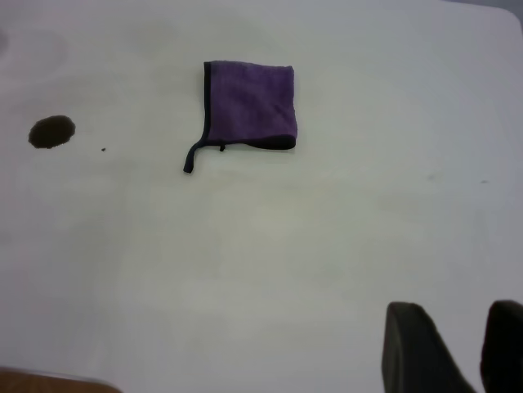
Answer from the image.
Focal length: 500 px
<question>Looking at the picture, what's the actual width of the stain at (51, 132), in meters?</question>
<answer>0.053</answer>
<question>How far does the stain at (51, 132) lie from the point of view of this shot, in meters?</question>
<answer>0.574</answer>
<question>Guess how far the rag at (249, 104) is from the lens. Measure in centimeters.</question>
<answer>59.4</answer>
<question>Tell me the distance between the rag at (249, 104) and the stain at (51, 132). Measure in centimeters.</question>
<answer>23.0</answer>
